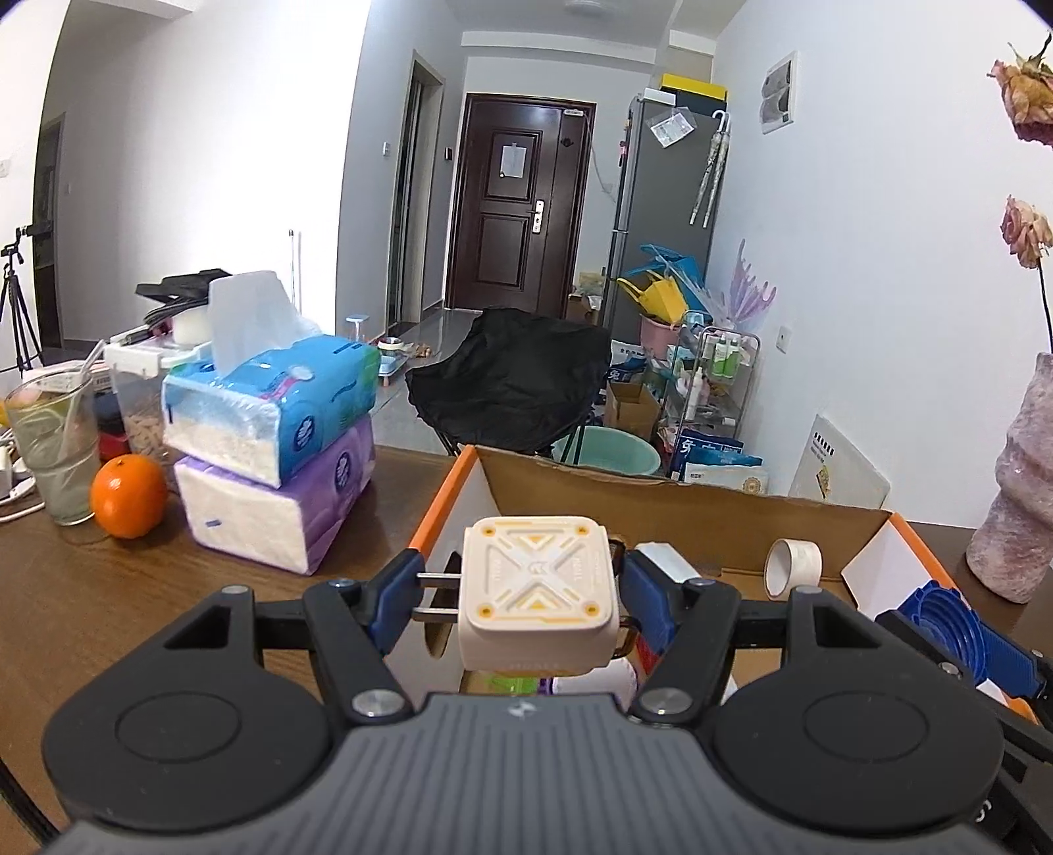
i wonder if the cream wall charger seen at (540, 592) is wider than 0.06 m No
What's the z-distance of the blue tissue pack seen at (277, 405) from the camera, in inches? 9.7 in
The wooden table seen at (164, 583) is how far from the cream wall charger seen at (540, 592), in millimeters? 278 mm
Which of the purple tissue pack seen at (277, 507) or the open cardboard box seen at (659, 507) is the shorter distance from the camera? The purple tissue pack
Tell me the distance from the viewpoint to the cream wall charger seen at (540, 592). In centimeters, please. 12.1 cm
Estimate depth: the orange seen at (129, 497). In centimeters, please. 26.1 cm
